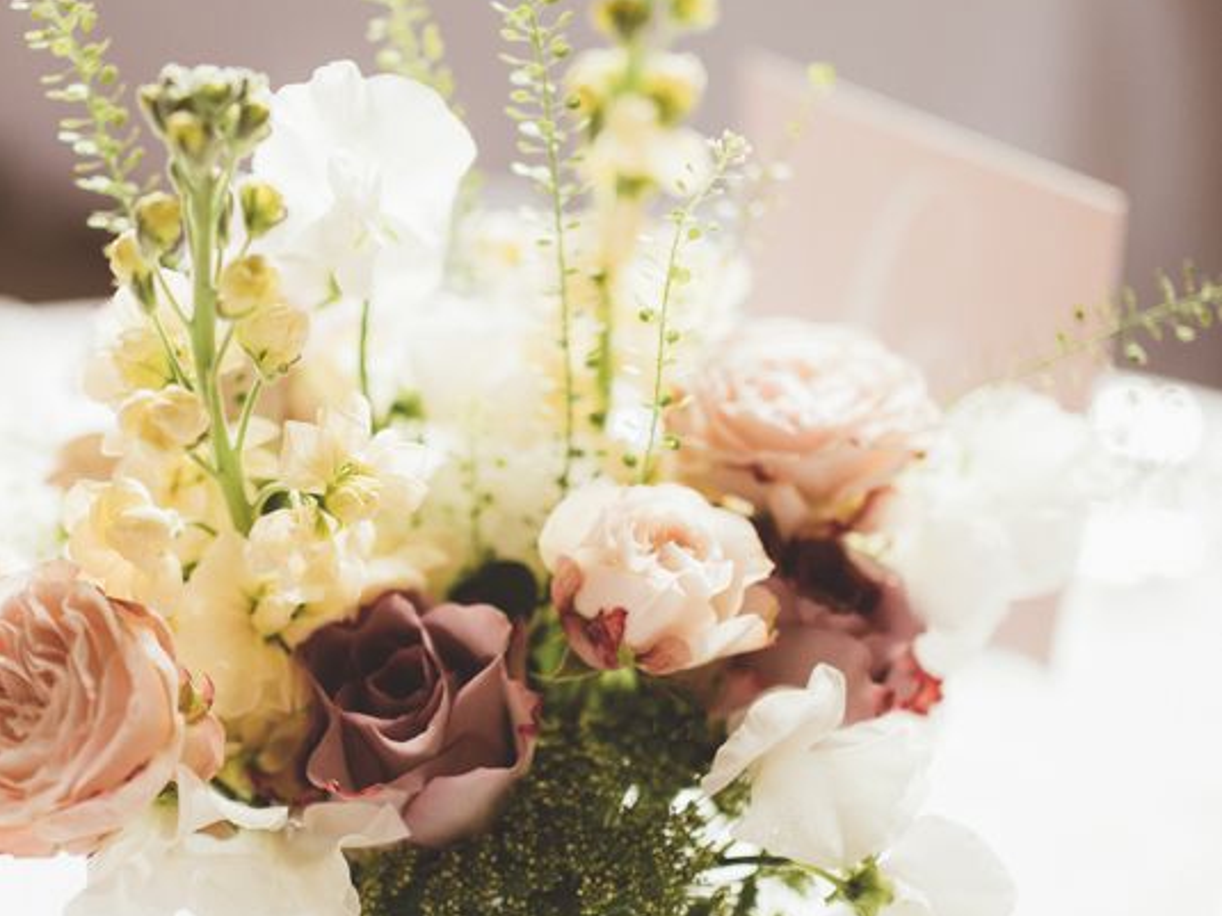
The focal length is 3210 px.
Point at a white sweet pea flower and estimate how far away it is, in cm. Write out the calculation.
Position in the image: (234, 885)
Edges: (67, 905), (405, 837)
Apparent size = sqrt((405 - 67)^2 + (905 - 837)^2) = 345 px
Actual size ≈ 8.0 cm
Distance = focal length * actual size / apparent size = 3210 * 8.0 / 345 = 74.4 cm
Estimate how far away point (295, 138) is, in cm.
75.9
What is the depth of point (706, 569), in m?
0.741
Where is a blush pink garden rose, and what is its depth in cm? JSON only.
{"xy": [55, 713], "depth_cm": 71.1}
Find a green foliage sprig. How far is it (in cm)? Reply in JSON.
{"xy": [533, 44], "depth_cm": 74.6}
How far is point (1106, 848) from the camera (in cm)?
112.9
